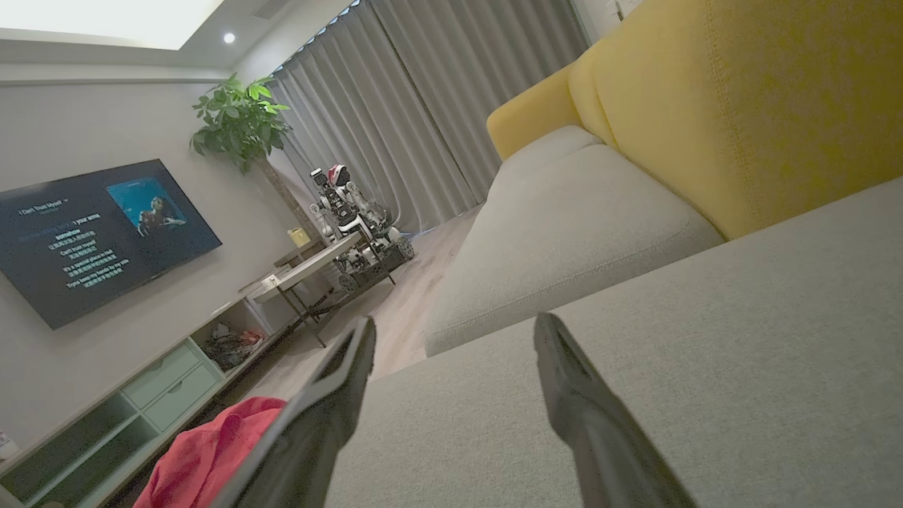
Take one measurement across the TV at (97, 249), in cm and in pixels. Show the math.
Real size ≈ 74.1 cm
Edges: (61, 178), (121, 295)
Size in the image = √((121 − 61)² + (295 − 178)²) = 131 px
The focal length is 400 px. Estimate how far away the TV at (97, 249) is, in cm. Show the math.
Distance = focal length × real size / size in the image = 400 × 74.1 / 131 = 226.3 cm
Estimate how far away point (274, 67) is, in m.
3.771
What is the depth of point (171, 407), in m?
2.017
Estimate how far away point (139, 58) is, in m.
2.894
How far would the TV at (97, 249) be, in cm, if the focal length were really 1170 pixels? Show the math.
Distance = focal length × real size / size in the image = 1170 × 74.1 / 131 = 661.8 cm
